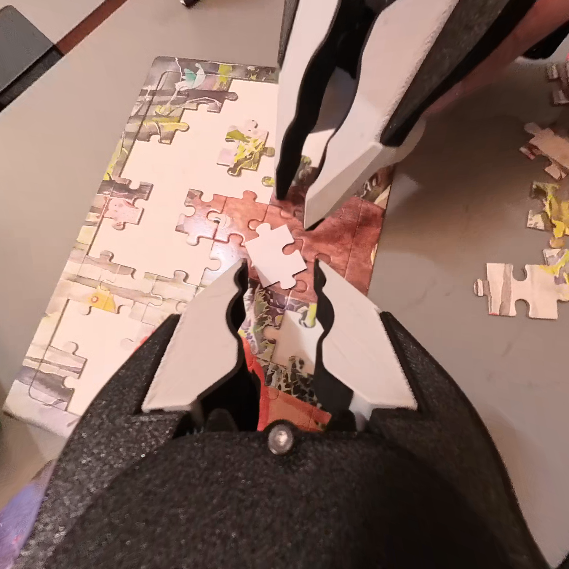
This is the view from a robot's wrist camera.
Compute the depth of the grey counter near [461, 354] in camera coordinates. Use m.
about 0.139 m
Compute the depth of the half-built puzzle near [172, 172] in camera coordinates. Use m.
about 0.186 m
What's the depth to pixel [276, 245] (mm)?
about 164 mm
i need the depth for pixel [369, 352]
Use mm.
about 77 mm
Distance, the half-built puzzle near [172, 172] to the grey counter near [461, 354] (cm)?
about 23.4 cm
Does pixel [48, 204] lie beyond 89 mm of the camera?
yes
